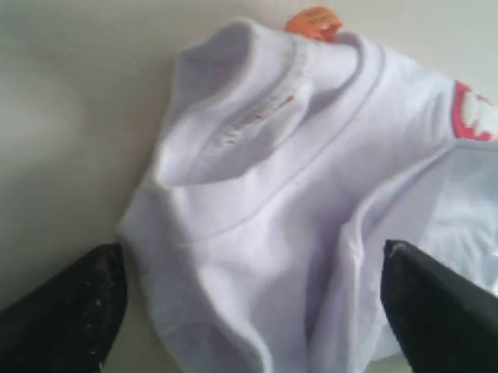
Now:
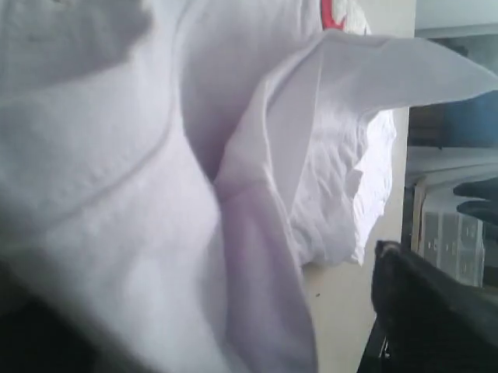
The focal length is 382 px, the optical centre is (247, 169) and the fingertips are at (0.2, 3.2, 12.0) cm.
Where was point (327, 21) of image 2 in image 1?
[458, 125]
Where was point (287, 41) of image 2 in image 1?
[416, 149]
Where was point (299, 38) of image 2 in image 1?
[429, 142]
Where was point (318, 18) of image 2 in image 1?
[448, 125]
